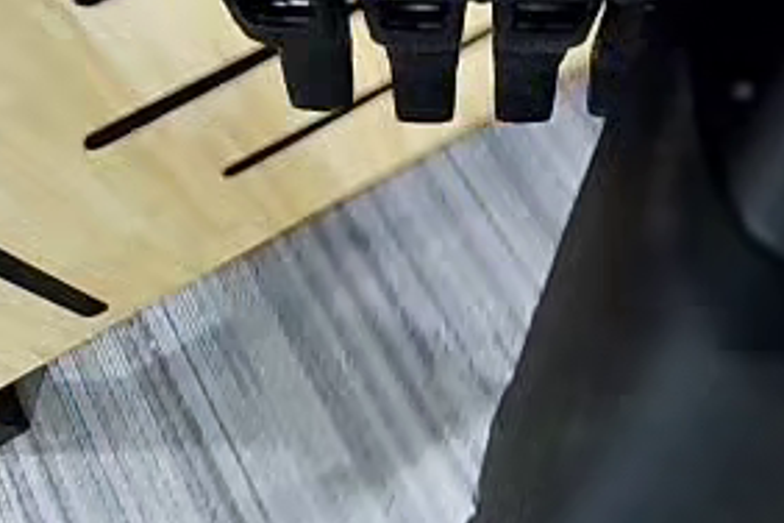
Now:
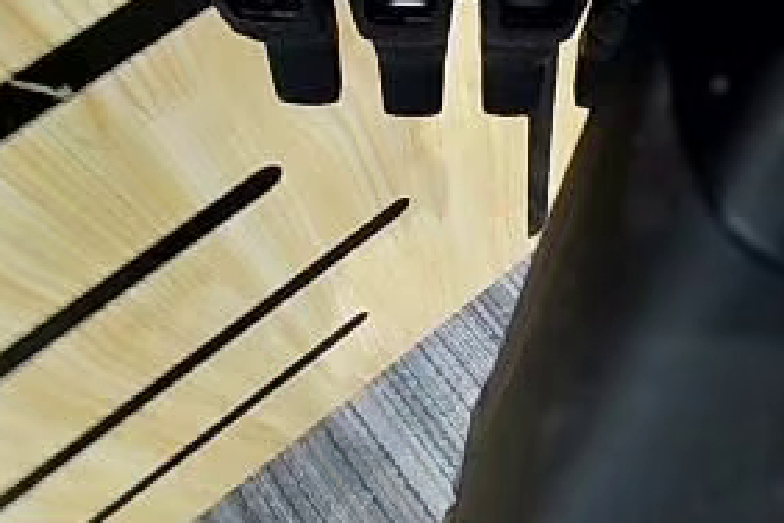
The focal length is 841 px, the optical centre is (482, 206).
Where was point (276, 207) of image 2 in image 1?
out of view
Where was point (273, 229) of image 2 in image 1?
out of view
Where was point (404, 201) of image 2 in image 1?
out of view
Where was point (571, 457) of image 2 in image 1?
on the gripper
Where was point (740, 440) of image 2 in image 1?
on the gripper
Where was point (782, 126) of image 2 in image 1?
on the gripper
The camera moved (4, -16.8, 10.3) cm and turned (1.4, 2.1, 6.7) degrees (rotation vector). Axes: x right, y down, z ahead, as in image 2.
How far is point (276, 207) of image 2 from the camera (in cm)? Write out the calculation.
In image 1: out of view, so can't triangulate
Depth by eye ≈ 34.0 cm
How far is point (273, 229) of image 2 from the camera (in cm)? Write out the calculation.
In image 1: out of view, so can't triangulate
Depth by eye ≈ 35.1 cm
